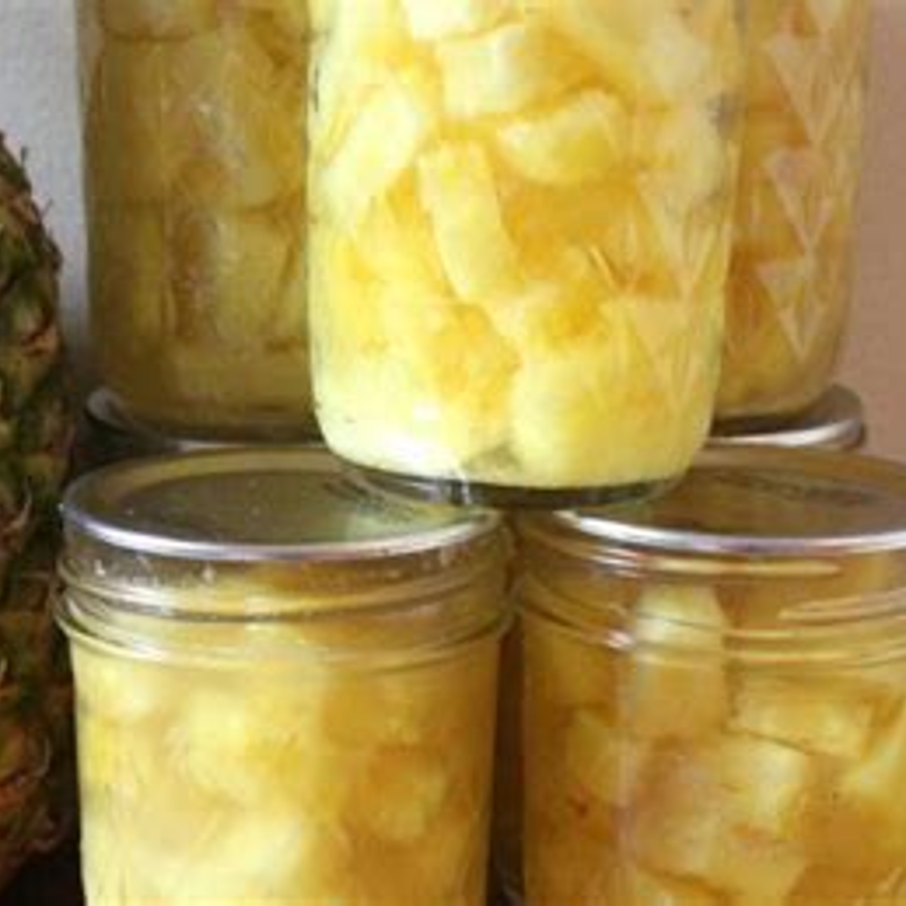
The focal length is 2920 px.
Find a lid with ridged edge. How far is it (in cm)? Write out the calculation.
Position in the image: (260, 508)
Edges: (64, 501), (498, 526)
Span in pixels = sqrt((498 - 64)^2 + (526 - 501)^2) = 435 px
True span: about 8.5 cm
Depth = focal length * true span / span in pixels = 2920 * 8.5 / 435 = 57.1 cm
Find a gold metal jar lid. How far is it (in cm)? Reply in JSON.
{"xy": [781, 508], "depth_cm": 57.2}
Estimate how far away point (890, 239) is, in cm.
68.3
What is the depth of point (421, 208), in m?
0.535
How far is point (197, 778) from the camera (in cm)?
55.0
